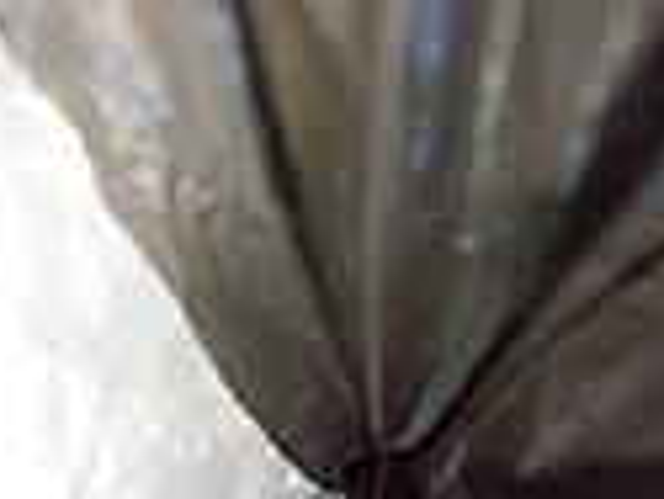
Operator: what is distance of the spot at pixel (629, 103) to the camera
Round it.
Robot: It's roughly 9 centimetres from the lens.
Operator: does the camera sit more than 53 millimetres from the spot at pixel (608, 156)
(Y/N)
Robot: Y
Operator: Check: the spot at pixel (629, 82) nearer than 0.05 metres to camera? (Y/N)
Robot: N
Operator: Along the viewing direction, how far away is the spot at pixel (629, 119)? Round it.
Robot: The spot at pixel (629, 119) sits about 9 centimetres away.
